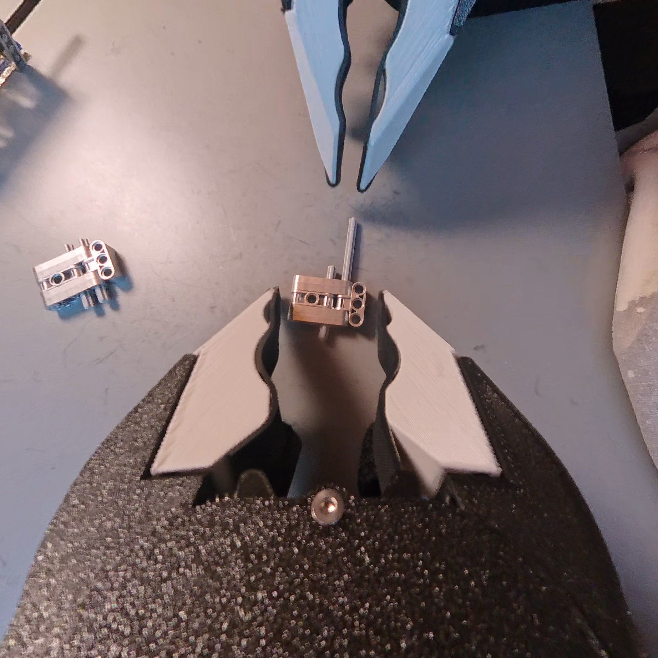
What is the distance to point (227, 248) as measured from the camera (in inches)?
6.36

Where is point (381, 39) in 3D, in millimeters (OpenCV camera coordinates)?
(35, -191, 186)

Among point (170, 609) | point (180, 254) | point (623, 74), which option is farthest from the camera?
point (623, 74)

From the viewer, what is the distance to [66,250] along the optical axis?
157 millimetres

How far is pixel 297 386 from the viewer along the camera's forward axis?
14.7cm

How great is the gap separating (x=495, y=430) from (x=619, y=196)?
0.188 m

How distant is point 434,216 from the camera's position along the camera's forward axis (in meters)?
0.163

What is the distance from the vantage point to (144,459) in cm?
6.5

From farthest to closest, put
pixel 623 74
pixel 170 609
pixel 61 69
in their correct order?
pixel 623 74 → pixel 61 69 → pixel 170 609

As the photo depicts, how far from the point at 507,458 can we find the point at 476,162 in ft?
0.564

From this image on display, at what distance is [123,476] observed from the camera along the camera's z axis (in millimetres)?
61

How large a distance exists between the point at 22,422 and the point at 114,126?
0.574 feet

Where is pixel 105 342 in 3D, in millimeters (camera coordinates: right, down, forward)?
(-116, 7, 153)

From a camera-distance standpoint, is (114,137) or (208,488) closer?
(208,488)

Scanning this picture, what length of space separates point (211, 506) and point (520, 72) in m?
0.274

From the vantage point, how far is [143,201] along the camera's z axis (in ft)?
0.550

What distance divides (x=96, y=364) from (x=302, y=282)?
0.115m

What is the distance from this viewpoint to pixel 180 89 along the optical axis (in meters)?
0.182

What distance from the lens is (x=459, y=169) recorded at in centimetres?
16.8

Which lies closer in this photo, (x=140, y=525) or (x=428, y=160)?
(x=140, y=525)

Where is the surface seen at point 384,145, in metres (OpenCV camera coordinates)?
(0.027, -0.087, 0.134)

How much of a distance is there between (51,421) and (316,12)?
0.216 metres

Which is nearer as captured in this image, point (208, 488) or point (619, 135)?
point (208, 488)
